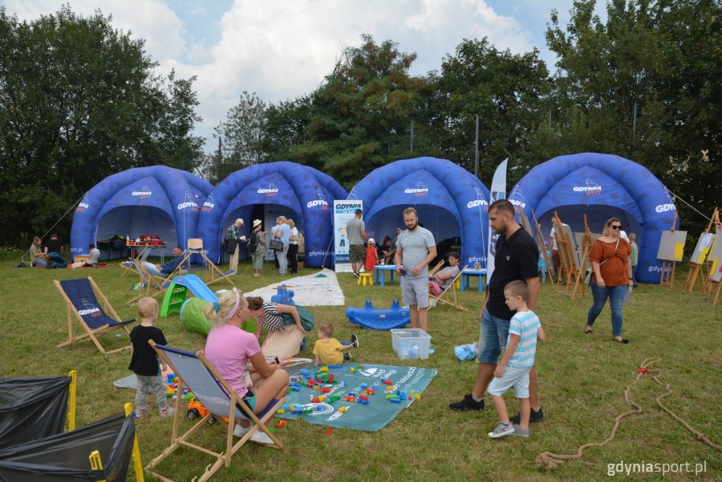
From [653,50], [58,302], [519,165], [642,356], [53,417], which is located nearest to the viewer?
[53,417]

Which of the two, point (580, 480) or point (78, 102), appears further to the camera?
point (78, 102)

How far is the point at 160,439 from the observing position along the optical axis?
3.77 meters

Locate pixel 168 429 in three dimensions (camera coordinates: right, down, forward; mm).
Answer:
(-1497, 1459, 3920)

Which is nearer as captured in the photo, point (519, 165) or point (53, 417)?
point (53, 417)

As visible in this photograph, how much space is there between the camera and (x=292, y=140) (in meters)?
30.6

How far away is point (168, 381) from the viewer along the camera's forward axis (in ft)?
16.6

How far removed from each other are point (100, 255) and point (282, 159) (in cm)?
1236

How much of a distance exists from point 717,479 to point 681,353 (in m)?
3.19

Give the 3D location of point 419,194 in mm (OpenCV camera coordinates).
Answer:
(1675, -1310, 14352)

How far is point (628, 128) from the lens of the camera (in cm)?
1750

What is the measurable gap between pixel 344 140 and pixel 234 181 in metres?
10.9

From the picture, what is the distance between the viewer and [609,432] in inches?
150

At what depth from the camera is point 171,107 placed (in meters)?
26.6

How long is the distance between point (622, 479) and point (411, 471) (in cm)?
132

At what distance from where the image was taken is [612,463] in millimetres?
3369

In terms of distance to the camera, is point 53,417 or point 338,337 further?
point 338,337

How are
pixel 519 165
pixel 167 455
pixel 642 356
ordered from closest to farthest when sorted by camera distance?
pixel 167 455 → pixel 642 356 → pixel 519 165

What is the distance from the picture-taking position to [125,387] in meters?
4.88

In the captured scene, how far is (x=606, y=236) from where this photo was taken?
630 centimetres

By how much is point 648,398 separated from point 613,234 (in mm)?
2339

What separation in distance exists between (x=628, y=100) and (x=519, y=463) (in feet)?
60.5

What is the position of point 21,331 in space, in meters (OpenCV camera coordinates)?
(-4.80, 1.28, 7.14)
